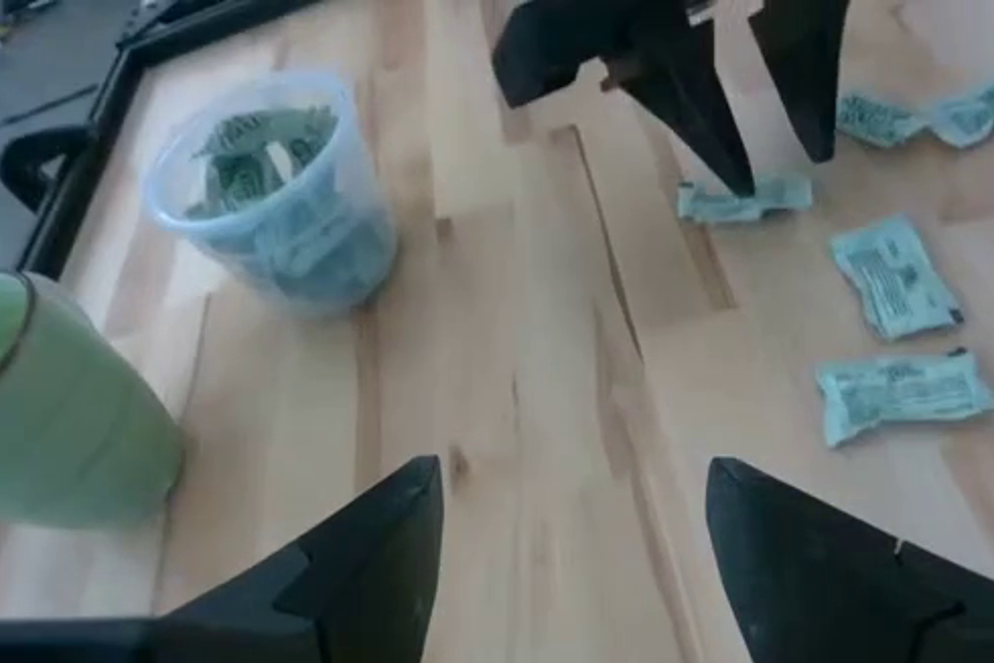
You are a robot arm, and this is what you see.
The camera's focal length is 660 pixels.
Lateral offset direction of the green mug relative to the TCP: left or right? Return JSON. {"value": "left"}
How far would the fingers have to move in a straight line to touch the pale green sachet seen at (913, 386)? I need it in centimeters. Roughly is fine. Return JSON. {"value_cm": 18}
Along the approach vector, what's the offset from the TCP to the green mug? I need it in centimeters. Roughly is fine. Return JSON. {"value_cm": 12}
